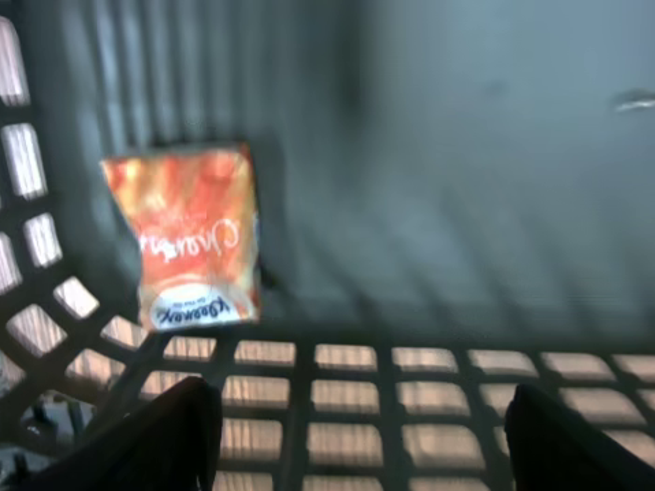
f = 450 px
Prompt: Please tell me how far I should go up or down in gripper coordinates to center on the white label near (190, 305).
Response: Down by 0.036m.

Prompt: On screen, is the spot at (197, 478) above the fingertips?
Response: No.

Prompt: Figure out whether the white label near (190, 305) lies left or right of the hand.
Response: Left.

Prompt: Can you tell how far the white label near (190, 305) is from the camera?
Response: 0.195m.

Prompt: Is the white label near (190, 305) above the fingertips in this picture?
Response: Yes.

